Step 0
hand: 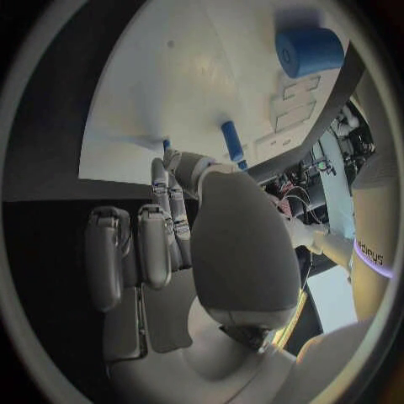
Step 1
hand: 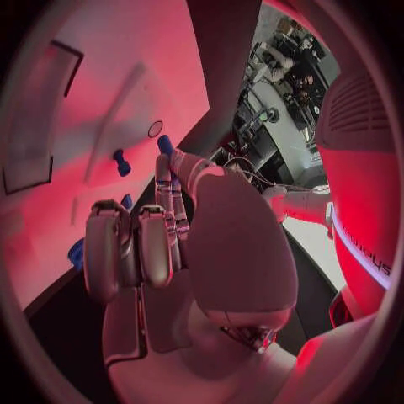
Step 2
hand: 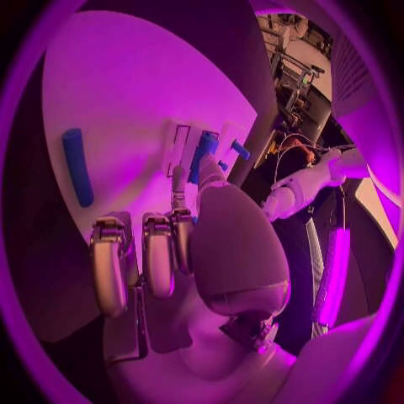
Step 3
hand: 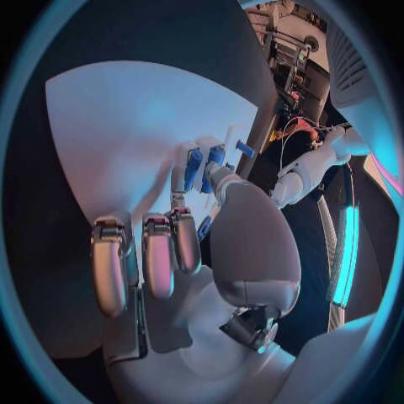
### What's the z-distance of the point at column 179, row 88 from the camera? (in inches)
3.4

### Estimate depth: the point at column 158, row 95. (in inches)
3.0

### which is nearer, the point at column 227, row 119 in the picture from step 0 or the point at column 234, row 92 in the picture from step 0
point at column 234, row 92 in the picture from step 0

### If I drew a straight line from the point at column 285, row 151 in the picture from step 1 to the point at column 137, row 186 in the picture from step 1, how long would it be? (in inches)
129.5

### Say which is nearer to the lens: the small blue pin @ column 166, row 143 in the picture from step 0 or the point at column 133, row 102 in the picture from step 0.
point at column 133, row 102 in the picture from step 0

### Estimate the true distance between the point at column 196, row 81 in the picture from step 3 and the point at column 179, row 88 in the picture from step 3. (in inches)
0.9

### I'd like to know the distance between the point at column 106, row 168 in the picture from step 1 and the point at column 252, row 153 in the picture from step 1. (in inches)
59.6

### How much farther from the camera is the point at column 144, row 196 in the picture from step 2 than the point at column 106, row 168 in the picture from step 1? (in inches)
1.6

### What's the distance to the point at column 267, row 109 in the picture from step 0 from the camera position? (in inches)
4.7

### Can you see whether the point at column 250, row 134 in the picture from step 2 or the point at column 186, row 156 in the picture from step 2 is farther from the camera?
point at column 250, row 134 in the picture from step 2

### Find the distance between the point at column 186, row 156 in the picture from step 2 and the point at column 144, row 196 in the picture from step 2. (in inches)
2.7

